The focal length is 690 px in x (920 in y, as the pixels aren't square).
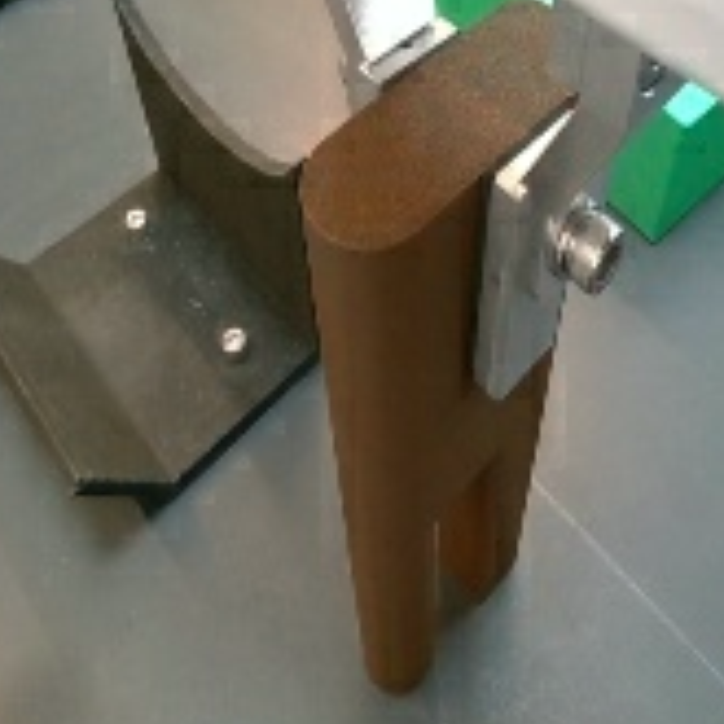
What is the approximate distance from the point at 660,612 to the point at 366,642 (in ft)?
0.343

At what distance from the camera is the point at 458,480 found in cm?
16.4

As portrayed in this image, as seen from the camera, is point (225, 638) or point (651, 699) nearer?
point (651, 699)

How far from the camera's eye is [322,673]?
22.6 cm

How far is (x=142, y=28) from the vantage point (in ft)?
0.976

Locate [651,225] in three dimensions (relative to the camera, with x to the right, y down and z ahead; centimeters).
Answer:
(13.2, -4.7, 30.8)

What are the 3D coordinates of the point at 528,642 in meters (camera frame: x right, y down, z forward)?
(0.057, 0.072, 0.226)

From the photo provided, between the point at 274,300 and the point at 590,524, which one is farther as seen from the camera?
the point at 274,300

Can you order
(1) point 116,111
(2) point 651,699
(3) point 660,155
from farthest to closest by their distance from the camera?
(1) point 116,111 > (3) point 660,155 > (2) point 651,699

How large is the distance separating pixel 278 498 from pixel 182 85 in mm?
131

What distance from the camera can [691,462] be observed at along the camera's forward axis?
0.256m

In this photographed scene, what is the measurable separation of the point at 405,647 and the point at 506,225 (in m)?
0.116

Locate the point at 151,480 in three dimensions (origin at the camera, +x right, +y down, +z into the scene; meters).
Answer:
(-0.075, 0.032, 0.251)

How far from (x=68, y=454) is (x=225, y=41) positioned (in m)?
0.239

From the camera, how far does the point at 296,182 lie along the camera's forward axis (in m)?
0.239

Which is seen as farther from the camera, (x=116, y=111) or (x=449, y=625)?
(x=116, y=111)

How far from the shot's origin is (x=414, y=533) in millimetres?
159

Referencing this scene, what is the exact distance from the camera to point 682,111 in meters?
0.279

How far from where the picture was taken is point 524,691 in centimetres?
21.8

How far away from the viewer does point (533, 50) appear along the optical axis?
130 millimetres

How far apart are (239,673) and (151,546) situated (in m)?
0.052

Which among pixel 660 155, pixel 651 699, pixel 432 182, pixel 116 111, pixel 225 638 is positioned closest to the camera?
pixel 432 182
